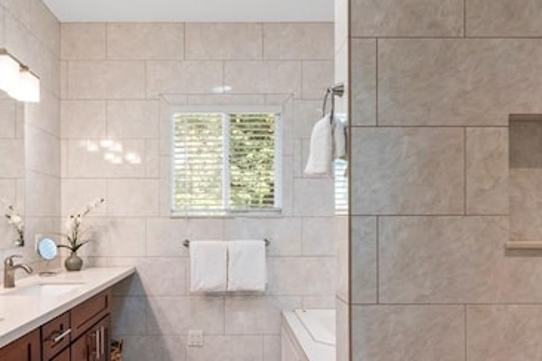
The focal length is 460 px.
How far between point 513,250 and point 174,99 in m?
2.57

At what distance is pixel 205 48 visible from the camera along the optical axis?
136 inches

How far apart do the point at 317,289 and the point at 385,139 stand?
2129 mm

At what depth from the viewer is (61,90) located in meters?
3.36

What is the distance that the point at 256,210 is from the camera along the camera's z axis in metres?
3.43

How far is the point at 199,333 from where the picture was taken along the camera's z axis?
330 centimetres

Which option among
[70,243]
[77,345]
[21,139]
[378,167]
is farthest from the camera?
[70,243]

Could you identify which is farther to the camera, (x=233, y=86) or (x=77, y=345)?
(x=233, y=86)

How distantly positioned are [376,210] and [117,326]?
2.53 metres

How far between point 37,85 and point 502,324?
2719 millimetres

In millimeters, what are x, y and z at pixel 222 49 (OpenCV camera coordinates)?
(-373, -973, 3475)

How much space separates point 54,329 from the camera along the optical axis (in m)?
1.82

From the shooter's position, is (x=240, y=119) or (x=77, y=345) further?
(x=240, y=119)

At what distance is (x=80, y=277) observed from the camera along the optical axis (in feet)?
9.13

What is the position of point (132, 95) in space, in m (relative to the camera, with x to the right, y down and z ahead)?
(-1.05, -0.63, 3.40)

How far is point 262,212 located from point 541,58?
7.12 feet

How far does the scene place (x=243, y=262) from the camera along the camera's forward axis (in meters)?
3.24

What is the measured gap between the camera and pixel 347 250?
58.7 inches

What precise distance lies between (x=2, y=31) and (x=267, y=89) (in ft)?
5.84

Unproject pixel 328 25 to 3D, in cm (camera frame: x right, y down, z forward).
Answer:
(41, -115, 356)

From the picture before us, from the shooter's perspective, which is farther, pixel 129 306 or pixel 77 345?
pixel 129 306

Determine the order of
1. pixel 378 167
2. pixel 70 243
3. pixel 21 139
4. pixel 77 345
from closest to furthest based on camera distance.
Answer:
pixel 378 167 < pixel 77 345 < pixel 21 139 < pixel 70 243

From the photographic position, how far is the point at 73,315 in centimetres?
207
